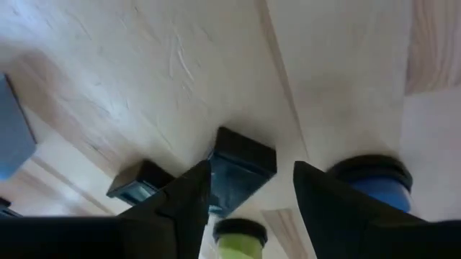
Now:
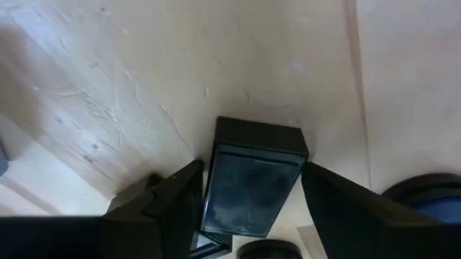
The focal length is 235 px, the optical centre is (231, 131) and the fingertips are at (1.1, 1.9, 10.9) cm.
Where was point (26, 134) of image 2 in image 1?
[47, 125]
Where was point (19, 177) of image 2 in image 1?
[43, 156]
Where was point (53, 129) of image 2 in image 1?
[68, 124]
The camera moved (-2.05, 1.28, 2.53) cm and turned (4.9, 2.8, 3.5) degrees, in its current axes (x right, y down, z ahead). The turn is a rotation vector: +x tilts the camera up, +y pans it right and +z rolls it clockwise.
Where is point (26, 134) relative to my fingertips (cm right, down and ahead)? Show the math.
Match in image 1: (47, 125)
Lens distortion: small
Without the rotation = (47, 125) rotated by (-4.9, -2.8, -3.5) degrees = (28, 157)
Disparity in y = 157 − 134 = 23 px
Pixels from centre = 157 − 131 = 26 px
Depth = (focal length × move down − pixels from centre × move ahead) ÷ disparity = (235 × 1.28 − 26 × 2.53) ÷ 23 = (300.8 − 65.78) ÷ 23 = 235.02 ÷ 23 = 10.2 cm
Right of the camera = (x − centre x) × depth ÷ focal length = (26 − 231) × 10.2 ÷ 235 = -8.9 cm
Down from the camera = (y − centre y) × depth ÷ focal length = (134 − 131) × 10.2 ÷ 235 = 0.1 cm
Offset = (right, down, depth) − fingertips = (-8.9, 0.1, 10.2) − (1.1, 1.9, 10.9) = (-10.0, -1.8, -0.7) cm
If I closed now, would that point be between the fingertips? no
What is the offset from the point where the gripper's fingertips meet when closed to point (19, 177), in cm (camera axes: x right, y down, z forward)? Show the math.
Match in image 1: (43, 156)
Lens distortion: small
Without the rotation = (43, 156) rotated by (-4.9, -2.8, -3.5) degrees = (23, 191)
Disparity in y = 191 − 177 = 14 px
Pixels from centre = 191 − 131 = 60 px
Depth = (focal length × move down − pixels from centre × move ahead) ÷ disparity = (235 × 1.28 − 60 × 2.53) ÷ 14 = (300.8 − 151.8) ÷ 14 = 149 ÷ 14 = 10.6 cm
Right of the camera = (x − centre x) × depth ÷ focal length = (19 − 231) × 10.6 ÷ 235 = -9.6 cm
Down from the camera = (y − centre y) × depth ÷ focal length = (177 − 131) × 10.6 ÷ 235 = 2.1 cm
Offset = (right, down, depth) − fingertips = (-9.6, 2.1, 10.6) − (1.1, 1.9, 10.9) = (-10.7, 0.2, -0.3) cm
If I closed now, would that point be between the fingertips? no
